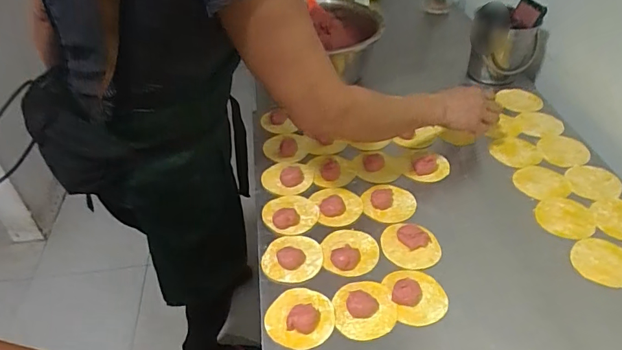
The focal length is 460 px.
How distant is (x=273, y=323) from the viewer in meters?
0.567

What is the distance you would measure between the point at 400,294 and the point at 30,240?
5.263 ft

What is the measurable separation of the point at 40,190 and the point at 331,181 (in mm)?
1332

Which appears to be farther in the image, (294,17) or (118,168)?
(118,168)

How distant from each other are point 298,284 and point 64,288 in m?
1.454

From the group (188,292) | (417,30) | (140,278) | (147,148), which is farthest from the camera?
(140,278)

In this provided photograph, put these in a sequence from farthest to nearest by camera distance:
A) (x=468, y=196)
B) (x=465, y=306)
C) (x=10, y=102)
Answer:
(x=10, y=102) → (x=468, y=196) → (x=465, y=306)

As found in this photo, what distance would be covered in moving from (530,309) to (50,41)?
2.878 feet

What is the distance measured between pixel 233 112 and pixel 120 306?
123.2cm

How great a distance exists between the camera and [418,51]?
4.003 ft

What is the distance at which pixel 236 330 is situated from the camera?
1.434m

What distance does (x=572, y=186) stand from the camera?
0.723 m

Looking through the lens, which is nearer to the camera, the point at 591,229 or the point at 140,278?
the point at 591,229

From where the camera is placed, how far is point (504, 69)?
917mm

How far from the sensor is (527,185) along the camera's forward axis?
73.1 centimetres

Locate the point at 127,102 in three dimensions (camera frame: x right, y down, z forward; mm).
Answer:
(-263, -104, 652)

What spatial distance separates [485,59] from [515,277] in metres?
0.496

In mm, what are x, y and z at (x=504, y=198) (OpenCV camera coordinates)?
(306, 36, 721)

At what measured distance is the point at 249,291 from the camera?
1.419m

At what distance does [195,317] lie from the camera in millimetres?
1057

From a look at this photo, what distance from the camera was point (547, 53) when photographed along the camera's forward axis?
0.944 meters

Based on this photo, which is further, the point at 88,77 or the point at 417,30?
the point at 417,30

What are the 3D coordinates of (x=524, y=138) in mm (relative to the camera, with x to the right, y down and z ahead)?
(388, -66, 828)
